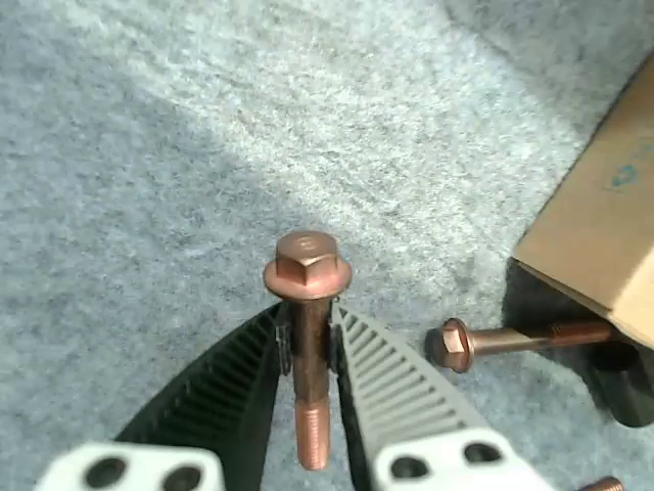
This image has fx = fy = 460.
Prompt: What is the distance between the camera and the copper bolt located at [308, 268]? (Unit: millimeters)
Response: About 104 millimeters.

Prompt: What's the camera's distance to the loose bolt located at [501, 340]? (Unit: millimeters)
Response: About 172 millimeters.

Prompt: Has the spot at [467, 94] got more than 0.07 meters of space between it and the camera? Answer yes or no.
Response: Yes.

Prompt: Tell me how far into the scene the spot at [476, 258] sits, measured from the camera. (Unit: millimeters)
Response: About 171 millimeters.

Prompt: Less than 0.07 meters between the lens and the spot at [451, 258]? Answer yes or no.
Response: No.

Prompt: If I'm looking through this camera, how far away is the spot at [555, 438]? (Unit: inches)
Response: About 8.0 inches.

